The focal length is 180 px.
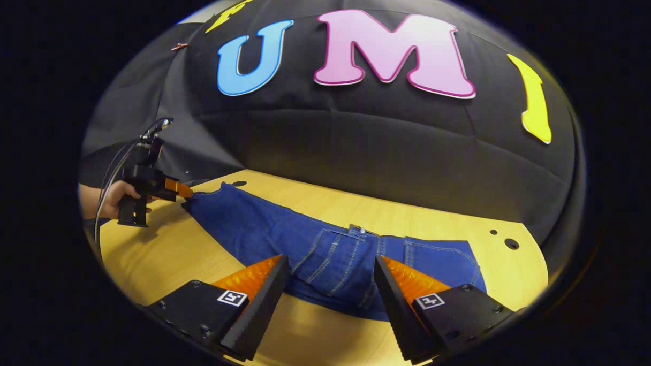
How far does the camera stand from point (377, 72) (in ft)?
0.95

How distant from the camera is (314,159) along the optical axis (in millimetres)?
506

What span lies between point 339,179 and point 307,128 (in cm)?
19.4

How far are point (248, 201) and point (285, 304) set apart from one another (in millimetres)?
298

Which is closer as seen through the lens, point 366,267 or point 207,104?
point 366,267

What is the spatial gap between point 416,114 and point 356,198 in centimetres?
30.7

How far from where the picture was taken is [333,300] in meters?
0.16

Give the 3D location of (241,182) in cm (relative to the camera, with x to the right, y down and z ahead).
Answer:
(-30.7, -0.2, 57.5)

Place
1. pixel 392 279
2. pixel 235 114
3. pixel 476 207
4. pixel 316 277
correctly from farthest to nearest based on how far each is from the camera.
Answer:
pixel 235 114 → pixel 476 207 → pixel 316 277 → pixel 392 279

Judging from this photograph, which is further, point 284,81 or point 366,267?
point 284,81

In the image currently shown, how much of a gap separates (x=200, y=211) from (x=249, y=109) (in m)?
0.39

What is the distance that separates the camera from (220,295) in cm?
6.2

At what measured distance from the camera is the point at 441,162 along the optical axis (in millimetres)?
343

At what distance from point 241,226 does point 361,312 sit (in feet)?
0.87

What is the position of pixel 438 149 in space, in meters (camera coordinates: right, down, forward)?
(0.262, -0.090, 0.331)

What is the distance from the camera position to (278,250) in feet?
0.78

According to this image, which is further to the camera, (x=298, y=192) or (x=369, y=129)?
(x=298, y=192)

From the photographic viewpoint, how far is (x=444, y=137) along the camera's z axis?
1.010 feet

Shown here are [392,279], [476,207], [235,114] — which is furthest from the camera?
[235,114]

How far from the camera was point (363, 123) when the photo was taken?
37.7 cm

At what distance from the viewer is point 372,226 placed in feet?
1.17

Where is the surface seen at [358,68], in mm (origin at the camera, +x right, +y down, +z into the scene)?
(73, -292, 300)

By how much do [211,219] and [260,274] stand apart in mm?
286
